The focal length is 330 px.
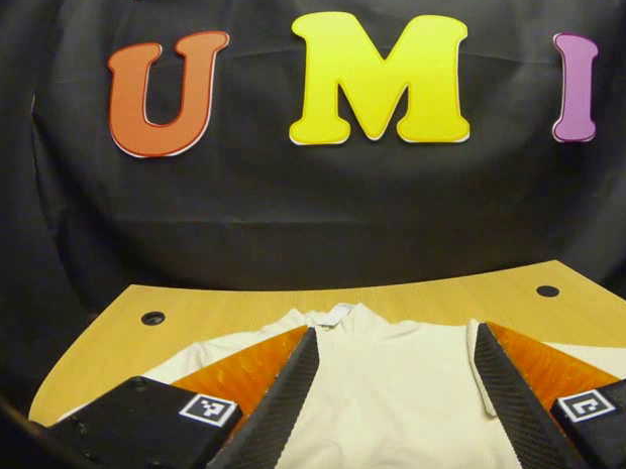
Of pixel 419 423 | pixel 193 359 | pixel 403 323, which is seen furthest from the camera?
pixel 403 323

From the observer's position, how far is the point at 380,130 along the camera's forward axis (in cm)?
57.8

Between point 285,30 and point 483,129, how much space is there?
0.473m

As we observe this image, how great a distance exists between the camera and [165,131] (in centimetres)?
62.0

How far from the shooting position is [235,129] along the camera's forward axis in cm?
60.4

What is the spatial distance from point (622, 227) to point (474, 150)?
536 mm

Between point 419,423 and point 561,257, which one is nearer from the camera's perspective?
point 419,423

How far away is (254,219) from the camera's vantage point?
2.184ft

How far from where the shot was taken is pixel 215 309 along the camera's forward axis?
648 millimetres

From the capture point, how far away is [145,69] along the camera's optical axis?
1.879 feet

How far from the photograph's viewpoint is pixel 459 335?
1.610 feet

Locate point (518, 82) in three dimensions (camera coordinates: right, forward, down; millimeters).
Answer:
(413, 499, -360)

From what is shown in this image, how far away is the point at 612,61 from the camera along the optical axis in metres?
0.428

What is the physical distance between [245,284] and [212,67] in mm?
534

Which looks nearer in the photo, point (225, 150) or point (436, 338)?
point (436, 338)

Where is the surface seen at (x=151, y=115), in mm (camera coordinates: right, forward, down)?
(-378, 613, -273)

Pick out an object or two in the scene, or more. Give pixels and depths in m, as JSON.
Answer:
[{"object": "wooden table", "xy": [504, 295], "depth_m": 0.587}, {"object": "cream-white long-sleeved garment", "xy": [388, 411], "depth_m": 0.359}]

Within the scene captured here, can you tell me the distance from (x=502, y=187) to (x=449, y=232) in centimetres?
16.4
